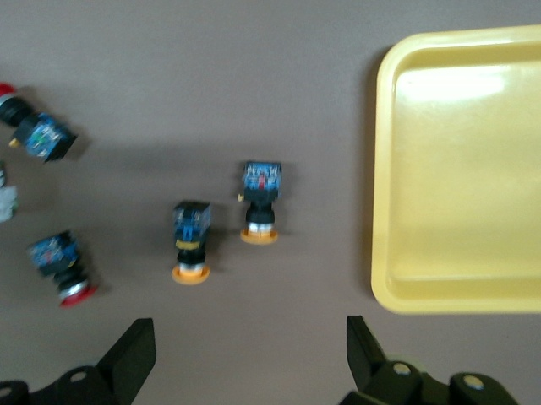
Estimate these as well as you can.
The approach depth from the fingertips to the yellow tray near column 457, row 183 is about 0.168 m.
Aligning the TCP with the yellow tray requires a shift to the right.
